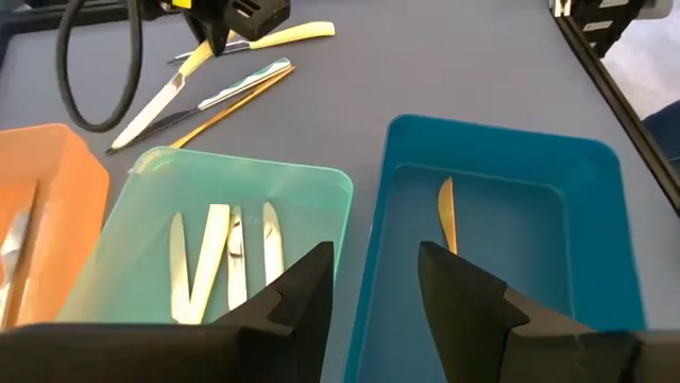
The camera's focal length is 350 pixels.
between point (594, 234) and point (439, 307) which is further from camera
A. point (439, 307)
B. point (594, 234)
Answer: B. point (594, 234)
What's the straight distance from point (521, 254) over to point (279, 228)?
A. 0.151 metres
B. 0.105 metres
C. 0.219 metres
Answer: C. 0.219 metres
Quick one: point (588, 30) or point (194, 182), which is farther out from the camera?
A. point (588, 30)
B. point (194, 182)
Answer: A. point (588, 30)
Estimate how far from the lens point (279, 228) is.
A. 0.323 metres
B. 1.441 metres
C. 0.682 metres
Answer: A. 0.323 metres
